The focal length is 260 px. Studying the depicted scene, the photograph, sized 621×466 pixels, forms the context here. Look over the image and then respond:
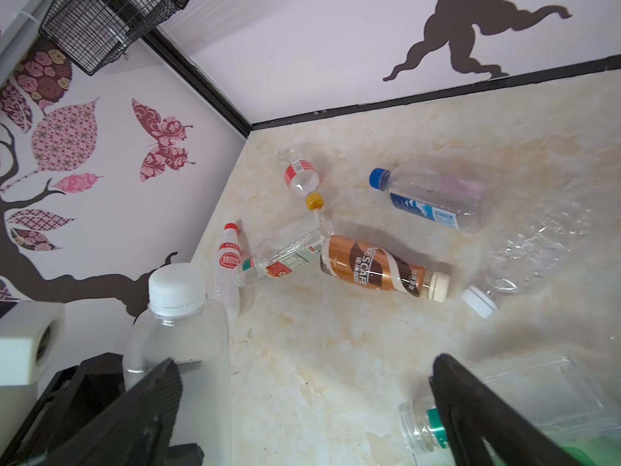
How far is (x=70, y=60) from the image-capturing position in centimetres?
49.1

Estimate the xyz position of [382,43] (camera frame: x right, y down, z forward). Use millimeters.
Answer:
(126, -307, 444)

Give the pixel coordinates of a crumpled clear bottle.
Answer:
[528,254]

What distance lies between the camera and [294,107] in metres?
0.66

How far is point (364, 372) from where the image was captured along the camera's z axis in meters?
0.35

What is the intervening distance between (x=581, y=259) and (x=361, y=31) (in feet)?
1.42

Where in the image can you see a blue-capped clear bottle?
(431, 195)

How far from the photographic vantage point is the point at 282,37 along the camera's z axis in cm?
50.1

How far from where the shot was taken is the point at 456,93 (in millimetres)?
443

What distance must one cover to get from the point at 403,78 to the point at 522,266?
14.29 inches

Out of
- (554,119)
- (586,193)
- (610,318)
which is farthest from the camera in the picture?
(554,119)

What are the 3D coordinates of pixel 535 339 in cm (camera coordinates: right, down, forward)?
(22.8, 10.0, 27.1)

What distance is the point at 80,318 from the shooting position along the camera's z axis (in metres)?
0.57

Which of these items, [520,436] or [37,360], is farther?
[37,360]

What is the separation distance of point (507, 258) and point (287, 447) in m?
0.36

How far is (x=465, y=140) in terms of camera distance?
39.0 cm

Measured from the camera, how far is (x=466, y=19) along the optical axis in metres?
0.37

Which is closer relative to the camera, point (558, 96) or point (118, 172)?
point (558, 96)

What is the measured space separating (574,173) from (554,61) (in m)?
0.19
